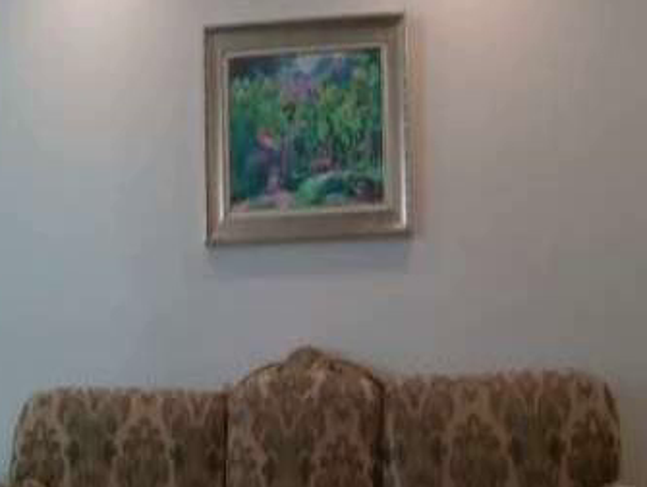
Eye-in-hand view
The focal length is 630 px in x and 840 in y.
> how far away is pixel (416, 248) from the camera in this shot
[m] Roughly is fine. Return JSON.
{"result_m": 2.4}
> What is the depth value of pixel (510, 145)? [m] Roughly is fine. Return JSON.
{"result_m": 2.4}
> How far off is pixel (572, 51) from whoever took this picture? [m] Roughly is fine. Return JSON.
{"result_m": 2.4}
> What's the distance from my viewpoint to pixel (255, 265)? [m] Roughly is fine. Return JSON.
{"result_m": 2.4}
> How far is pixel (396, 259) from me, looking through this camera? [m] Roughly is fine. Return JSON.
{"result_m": 2.4}
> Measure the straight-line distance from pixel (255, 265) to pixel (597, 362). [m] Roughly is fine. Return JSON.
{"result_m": 1.3}
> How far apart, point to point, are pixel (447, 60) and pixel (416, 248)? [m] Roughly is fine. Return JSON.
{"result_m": 0.6}
